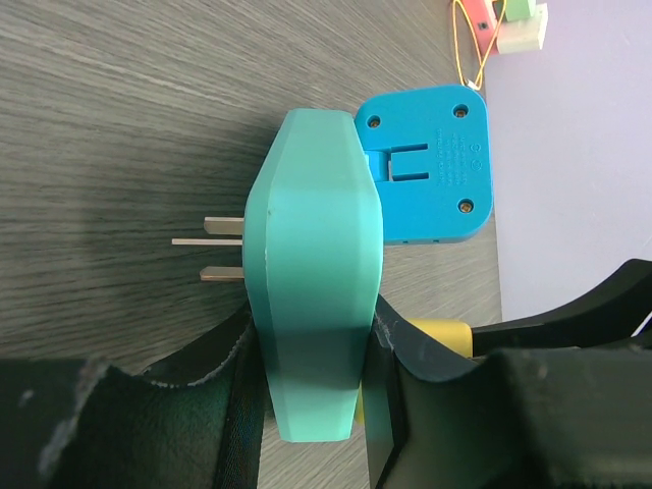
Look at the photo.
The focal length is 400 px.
> the camera and the surface at [432, 94] more than 9 cm apart?
yes
> closer one? the surface at [125, 303] / the surface at [357, 89]
the surface at [125, 303]
> How far is it from the surface at [564, 278] over to the surface at [425, 354]? Roughly is fine.
63 cm
> So how far away from us is the surface at [28, 142] in this picture? Roughly is fine.
11 cm
> Is the surface at [425, 354] more in the foreground than the surface at [564, 278]?
yes
> Depth reading at the surface at [277, 408]? Roughly is fine.
14 cm
